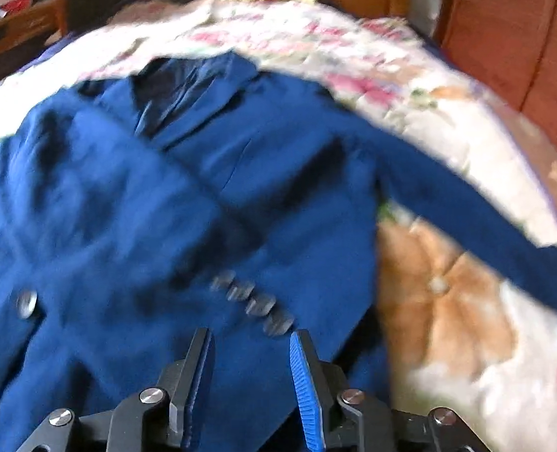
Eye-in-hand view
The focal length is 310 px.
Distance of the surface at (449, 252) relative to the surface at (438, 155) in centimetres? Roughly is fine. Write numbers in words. seventeen centimetres
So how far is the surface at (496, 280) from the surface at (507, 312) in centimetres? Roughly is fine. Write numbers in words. three centimetres
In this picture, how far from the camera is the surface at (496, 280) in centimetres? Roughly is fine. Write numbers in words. twenty centimetres
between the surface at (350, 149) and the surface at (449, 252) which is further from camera the surface at (350, 149)
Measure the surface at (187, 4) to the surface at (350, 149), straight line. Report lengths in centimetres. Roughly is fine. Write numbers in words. one hundred thirty-six centimetres
